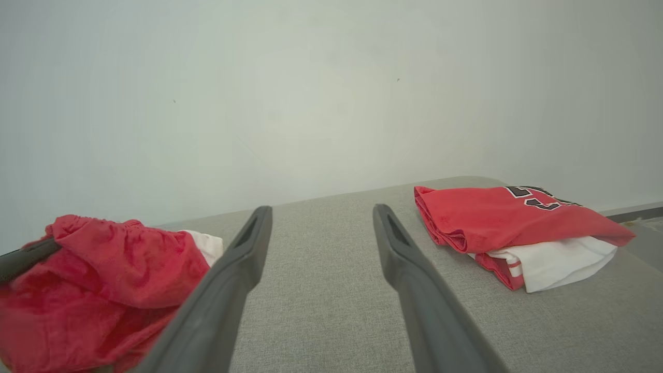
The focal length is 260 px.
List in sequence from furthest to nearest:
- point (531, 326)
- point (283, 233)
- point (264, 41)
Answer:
point (264, 41), point (283, 233), point (531, 326)

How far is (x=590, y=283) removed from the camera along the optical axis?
9.01 inches

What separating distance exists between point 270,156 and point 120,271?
19.21 inches

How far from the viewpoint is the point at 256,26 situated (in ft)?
1.81

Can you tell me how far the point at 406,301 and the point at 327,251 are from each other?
0.25 metres

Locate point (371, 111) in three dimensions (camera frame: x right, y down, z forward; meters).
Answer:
(0.099, -0.229, 0.619)

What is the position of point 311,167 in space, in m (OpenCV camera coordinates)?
(-0.050, -0.102, 0.677)

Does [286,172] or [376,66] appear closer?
[376,66]

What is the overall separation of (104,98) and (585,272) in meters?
0.95

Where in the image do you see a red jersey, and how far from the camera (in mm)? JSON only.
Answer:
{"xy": [518, 228], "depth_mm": 254}

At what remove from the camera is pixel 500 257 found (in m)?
0.24

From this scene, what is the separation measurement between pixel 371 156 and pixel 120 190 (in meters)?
0.71

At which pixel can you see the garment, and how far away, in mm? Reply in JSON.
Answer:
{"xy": [103, 280], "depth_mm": 209}

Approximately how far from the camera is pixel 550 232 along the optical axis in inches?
9.83

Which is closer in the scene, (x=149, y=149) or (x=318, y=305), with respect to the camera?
(x=318, y=305)

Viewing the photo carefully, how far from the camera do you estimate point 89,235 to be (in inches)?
8.46

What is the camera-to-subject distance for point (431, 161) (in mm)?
665

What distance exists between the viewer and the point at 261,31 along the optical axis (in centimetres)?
55.7

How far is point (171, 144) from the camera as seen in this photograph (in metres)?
0.66
